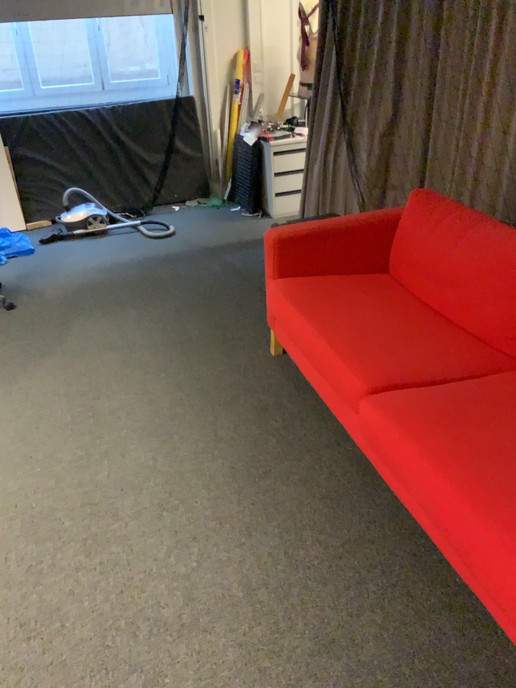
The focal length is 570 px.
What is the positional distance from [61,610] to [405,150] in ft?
9.01

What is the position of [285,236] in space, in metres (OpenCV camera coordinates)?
(0.12, -0.44, 2.50)

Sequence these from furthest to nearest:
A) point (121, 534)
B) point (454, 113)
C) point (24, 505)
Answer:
point (454, 113) > point (24, 505) > point (121, 534)

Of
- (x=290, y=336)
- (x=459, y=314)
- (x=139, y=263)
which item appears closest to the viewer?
(x=459, y=314)

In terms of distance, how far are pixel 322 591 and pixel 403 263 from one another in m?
1.47

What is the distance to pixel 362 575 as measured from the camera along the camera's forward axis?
1.69m

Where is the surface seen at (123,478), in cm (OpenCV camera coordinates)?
(-49, 52, 210)

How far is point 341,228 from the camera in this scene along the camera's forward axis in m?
2.57

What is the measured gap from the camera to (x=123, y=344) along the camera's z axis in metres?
3.01

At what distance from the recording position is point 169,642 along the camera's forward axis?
1534mm

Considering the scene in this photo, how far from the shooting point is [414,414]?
1.70 meters

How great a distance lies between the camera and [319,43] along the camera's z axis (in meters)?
3.51

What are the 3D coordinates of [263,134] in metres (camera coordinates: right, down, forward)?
(0.05, -1.65, 4.69)

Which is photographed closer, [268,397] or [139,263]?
[268,397]

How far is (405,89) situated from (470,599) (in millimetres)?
2534

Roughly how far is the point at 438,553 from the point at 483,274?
1017mm

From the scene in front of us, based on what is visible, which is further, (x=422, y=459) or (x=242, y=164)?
(x=242, y=164)

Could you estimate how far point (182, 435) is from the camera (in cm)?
231

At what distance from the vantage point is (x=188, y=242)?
14.4 ft

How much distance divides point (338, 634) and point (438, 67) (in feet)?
8.42

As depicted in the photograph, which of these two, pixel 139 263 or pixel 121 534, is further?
pixel 139 263

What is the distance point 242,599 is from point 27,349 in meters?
1.92

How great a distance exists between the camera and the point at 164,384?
264 cm
